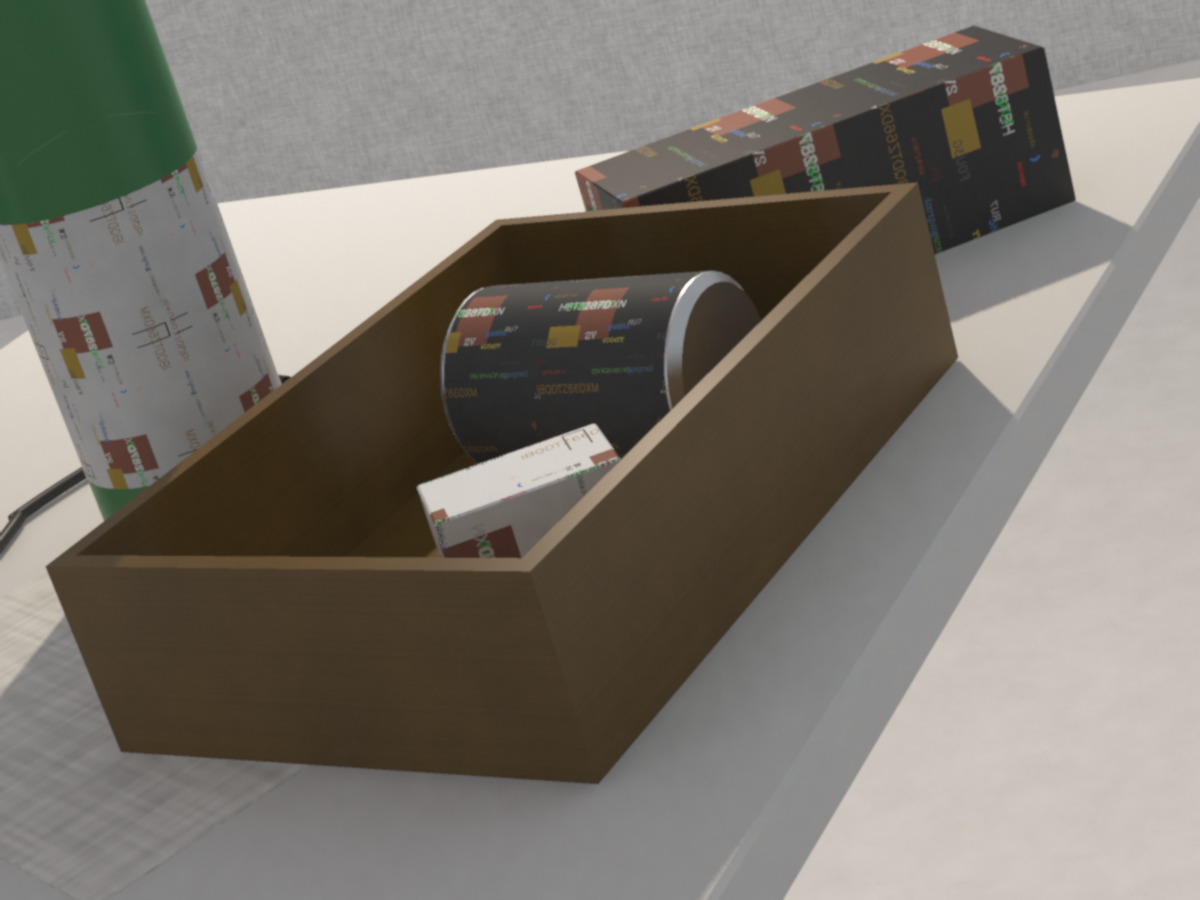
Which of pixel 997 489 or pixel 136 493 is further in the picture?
pixel 136 493

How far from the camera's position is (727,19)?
4.385 metres

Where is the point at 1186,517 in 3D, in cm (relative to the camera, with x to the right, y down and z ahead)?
(66.8, 7.7, 276.3)

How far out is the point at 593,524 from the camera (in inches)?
29.18

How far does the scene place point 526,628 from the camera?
72.4 cm

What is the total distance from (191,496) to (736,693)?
8.81 inches

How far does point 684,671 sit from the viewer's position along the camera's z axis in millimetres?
784

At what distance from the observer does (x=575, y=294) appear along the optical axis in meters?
0.922

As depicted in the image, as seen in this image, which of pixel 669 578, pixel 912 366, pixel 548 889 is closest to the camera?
pixel 548 889

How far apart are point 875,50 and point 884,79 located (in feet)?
10.984

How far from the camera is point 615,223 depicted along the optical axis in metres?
1.006

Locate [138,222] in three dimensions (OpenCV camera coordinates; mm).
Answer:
(-177, -87, 929)

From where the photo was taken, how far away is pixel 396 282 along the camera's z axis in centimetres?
126.1

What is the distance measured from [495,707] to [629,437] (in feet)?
0.598

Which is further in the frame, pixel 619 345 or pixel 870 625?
pixel 619 345

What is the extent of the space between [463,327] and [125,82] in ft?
0.518

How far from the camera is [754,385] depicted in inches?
32.53
